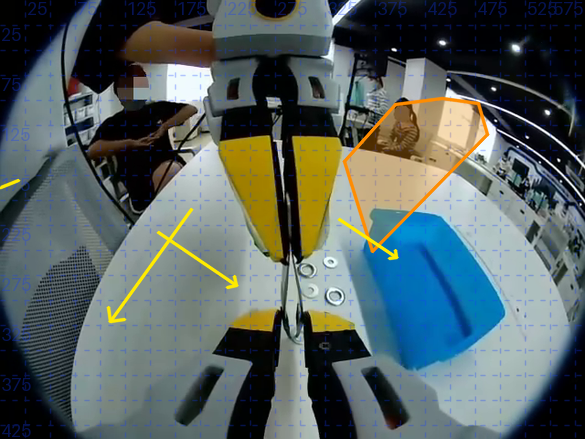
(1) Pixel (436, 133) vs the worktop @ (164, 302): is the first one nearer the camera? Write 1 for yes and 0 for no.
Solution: 0
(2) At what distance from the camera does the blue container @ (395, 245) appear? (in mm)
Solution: Looks like 153 mm.
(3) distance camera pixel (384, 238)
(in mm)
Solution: Approximately 172 mm.
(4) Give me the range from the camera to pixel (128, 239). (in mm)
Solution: Maybe 186 mm.
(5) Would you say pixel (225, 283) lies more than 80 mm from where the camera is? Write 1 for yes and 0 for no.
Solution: 1
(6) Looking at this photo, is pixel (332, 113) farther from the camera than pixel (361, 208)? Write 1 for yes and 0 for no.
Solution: 0
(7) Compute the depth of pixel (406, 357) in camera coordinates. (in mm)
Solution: Maybe 109 mm.
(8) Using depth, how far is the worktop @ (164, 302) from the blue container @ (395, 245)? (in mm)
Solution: Around 214 mm.
